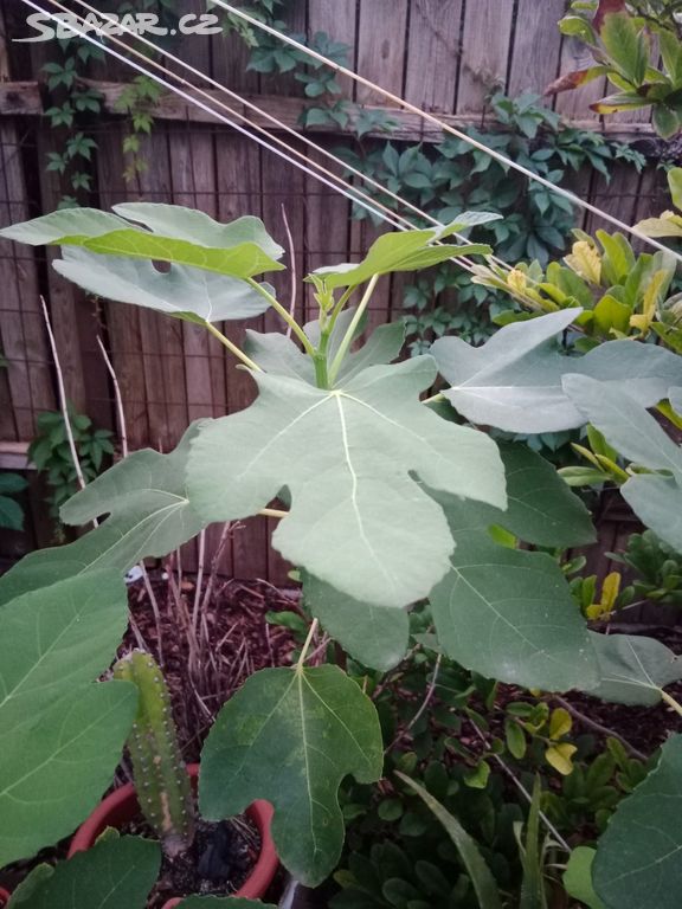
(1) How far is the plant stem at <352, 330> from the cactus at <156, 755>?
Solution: It's about 56.1 centimetres.
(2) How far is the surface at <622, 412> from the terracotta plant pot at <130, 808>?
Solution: It's about 80.9 centimetres.
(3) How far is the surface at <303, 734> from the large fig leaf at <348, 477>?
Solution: It's about 26.9 centimetres.
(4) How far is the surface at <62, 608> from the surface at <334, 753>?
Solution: It's about 25.4 centimetres.
